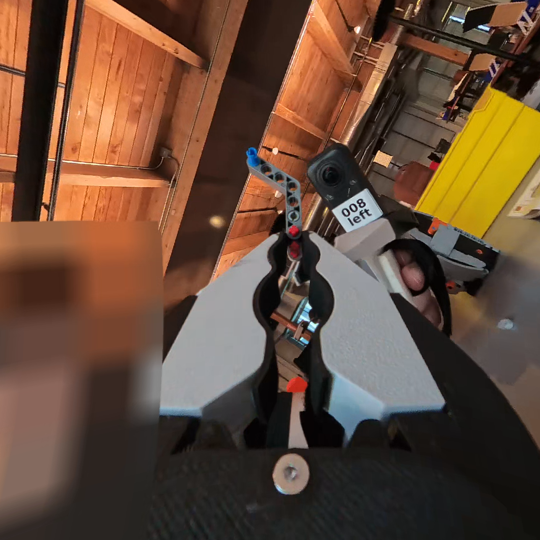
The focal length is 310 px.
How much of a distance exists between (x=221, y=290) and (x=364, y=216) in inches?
8.71

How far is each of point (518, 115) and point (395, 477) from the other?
49.5 centimetres

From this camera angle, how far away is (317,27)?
4.165m

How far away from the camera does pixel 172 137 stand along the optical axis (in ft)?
11.280

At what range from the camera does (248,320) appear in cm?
8.7

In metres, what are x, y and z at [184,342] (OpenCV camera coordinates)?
(-0.021, 0.018, 0.082)

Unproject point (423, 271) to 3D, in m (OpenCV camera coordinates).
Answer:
(0.112, 0.001, 0.213)

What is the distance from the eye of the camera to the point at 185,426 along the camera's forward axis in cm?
6.4

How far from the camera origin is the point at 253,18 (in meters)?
2.891

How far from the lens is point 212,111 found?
3.165 m

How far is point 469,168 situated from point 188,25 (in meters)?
3.541

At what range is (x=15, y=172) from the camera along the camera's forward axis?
2151mm

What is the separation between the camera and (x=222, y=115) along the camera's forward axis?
320.6 centimetres

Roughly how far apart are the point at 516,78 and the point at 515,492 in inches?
215.94

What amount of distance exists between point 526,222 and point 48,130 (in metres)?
2.603

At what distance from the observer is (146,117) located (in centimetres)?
317.0

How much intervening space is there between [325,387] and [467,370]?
3.3 cm

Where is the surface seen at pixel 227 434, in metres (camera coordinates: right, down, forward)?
(-0.008, 0.031, 0.061)
